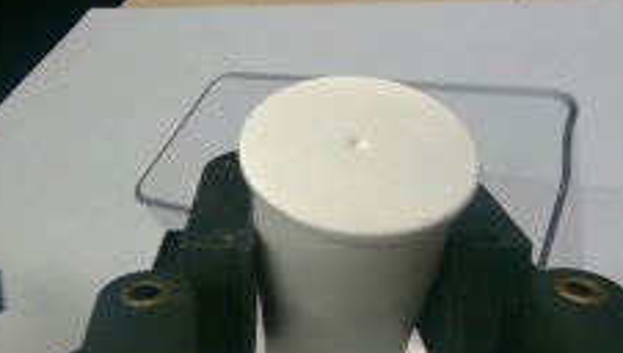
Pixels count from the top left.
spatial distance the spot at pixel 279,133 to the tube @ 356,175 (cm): 1.2
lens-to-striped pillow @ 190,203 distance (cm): Not in view
